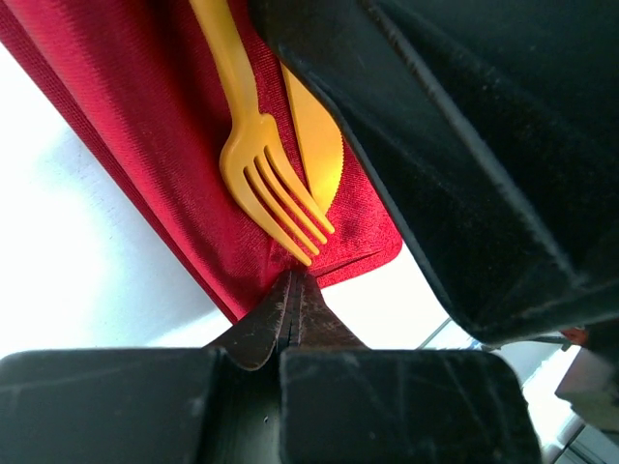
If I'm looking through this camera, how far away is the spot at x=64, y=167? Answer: I'd estimate 89 mm.
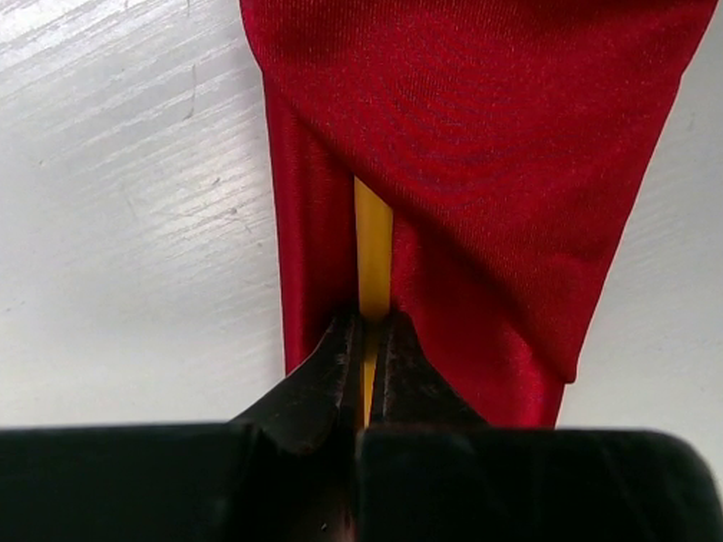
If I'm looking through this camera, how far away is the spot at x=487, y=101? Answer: I'd estimate 118 mm.
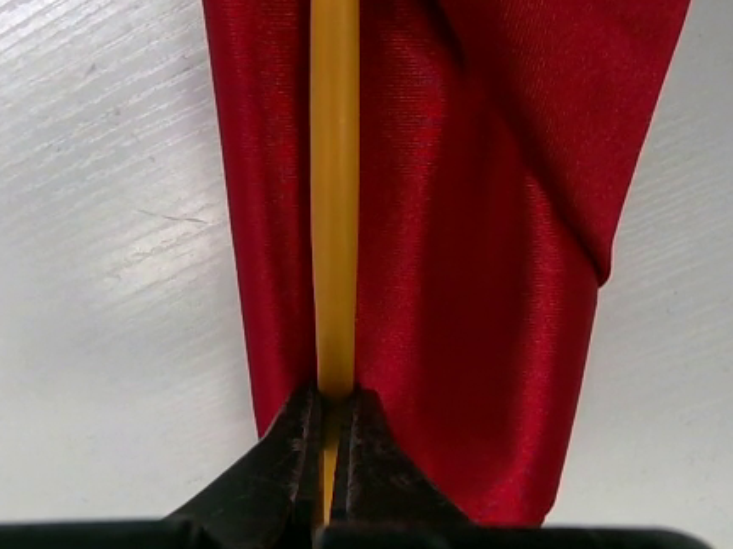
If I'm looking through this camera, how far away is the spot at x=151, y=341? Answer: I'd estimate 168 mm.
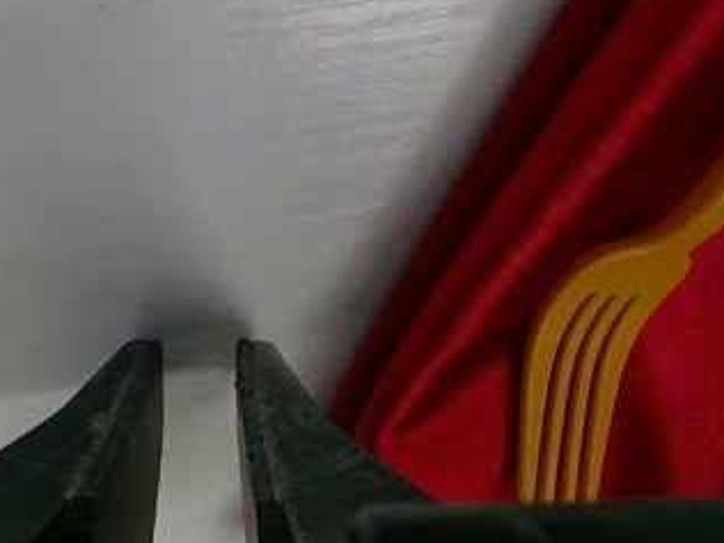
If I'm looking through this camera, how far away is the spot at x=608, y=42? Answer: I'd estimate 122 mm.
